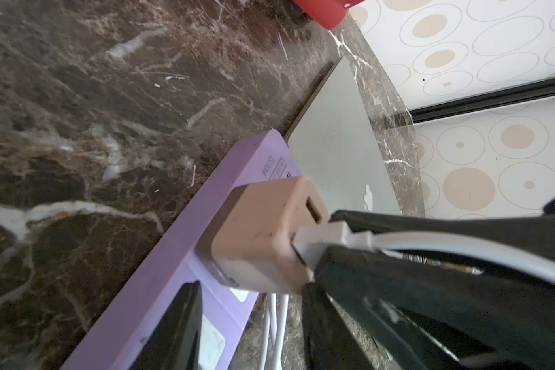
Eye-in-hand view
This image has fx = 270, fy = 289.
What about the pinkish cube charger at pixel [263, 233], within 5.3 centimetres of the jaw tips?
yes

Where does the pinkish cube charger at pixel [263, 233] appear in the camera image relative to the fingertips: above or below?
above

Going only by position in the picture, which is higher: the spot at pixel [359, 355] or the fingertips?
the fingertips

